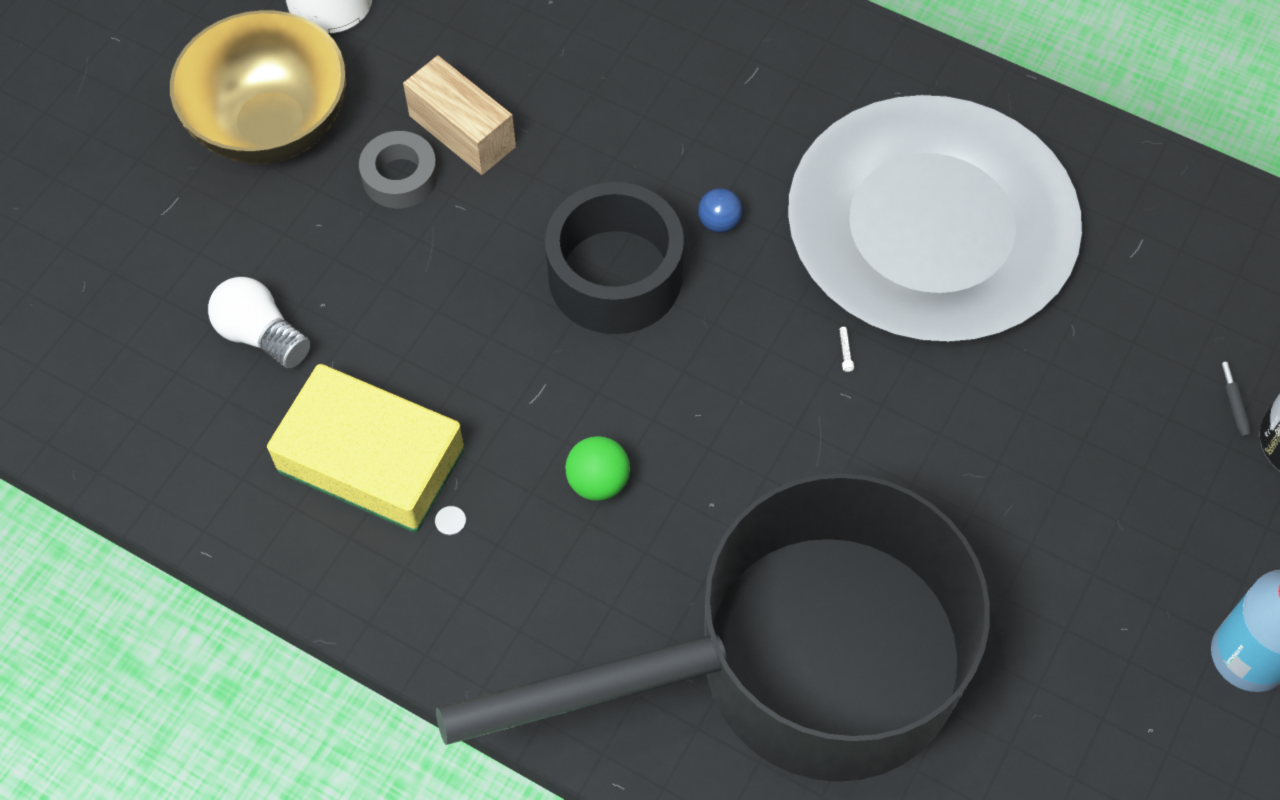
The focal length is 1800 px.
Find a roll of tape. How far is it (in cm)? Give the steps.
Position in the image: (390, 152)
Edges: (362, 178), (435, 160)
Size in the image = √((435 - 362)² + (178 - 160)²) = 75 px
Actual size ≈ 5.4 cm
Depth = focal length × actual size / size in the image = 1800 × 5.4 / 75 = 129.6 cm
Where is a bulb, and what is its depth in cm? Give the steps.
Position in the image: (255, 320)
Edges: (212, 295), (309, 343)
Size in the image = √((309 - 212)² + (343 - 295)²) = 108 px
Actual size ≈ 7.5 cm
Depth = focal length × actual size / size in the image = 1800 × 7.5 / 108 = 125.0 cm
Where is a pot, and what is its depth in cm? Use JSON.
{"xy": [807, 634], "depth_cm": 115.9}
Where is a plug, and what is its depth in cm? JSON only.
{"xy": [1236, 403], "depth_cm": 123.0}
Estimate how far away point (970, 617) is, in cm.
111.0
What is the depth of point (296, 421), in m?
1.191
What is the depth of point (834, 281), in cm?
127.1
